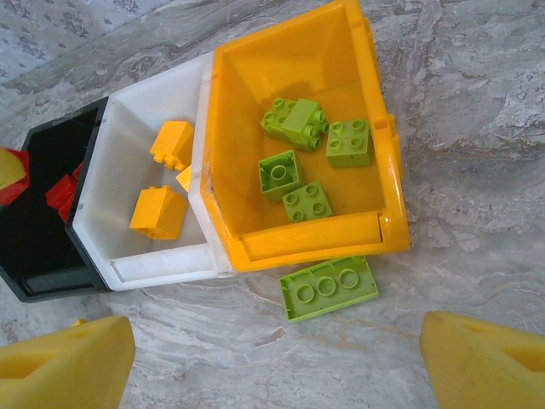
Compared with the jaws, the green plate at column 329, row 288 is off to the right.
The remaining forward travel before the fingers are even with the green plate at column 329, row 288 is eleven centimetres.
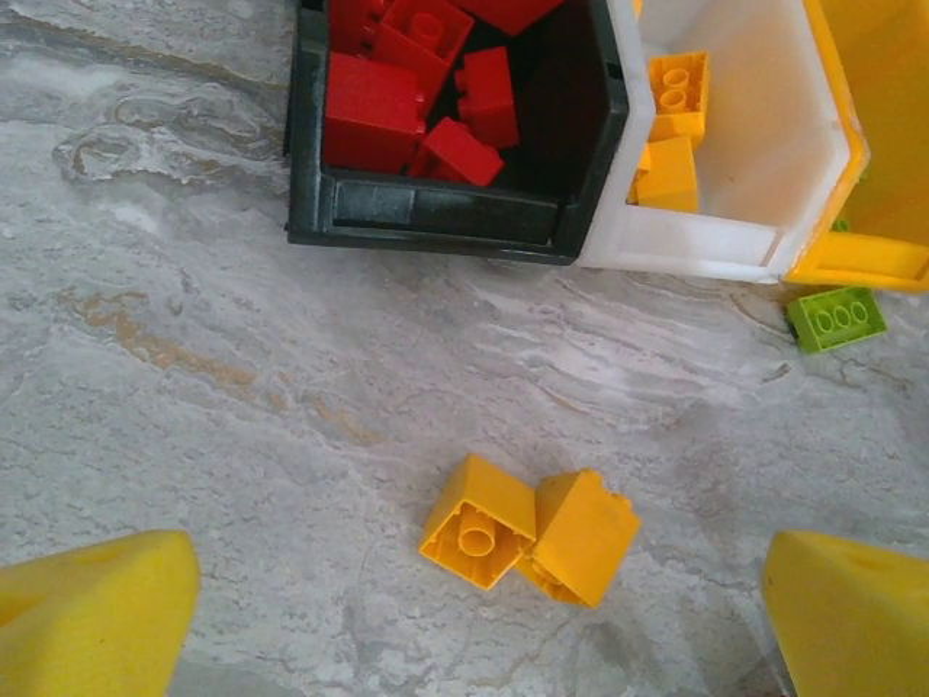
Compared with the jaws, the loose green lego at column 833, row 317 is off to the right.
The remaining forward travel before the fingers are even with the loose green lego at column 833, row 317 is twenty-three centimetres.
